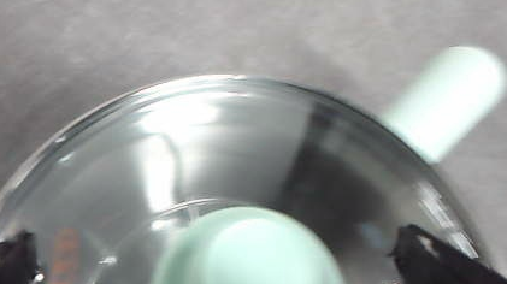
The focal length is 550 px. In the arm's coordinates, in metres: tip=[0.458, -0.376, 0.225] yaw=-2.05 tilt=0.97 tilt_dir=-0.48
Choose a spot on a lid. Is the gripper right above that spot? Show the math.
Lid: at (182, 149)
Going straight down, the gripper lands at: (221, 244)
Gap right in the picture ≈ -0.013 m
Gap up in the picture ≈ 0.057 m
Picture right, in the arm's axes = (cos(yaw), sin(yaw)) = (cos(-2.05), sin(-2.05)) = (-0.461, -0.887)
Picture up, in the arm's axes = (-sin(yaw), cos(yaw)) = (0.887, -0.461)
Move = gap right · picture right + gap up · picture up = -0.013 · (-0.461, -0.887) + 0.057 · (0.887, -0.461) = (0.057, -0.015) m
Target = tip + move = (0.458, -0.376) + (0.057, -0.015) = (0.515, -0.391) m
Distance to move = √(0.057² + (-0.015)²) = 0.059 m
Lined up (within 0.02 m)? 0.059 ≥ 0.02, so no
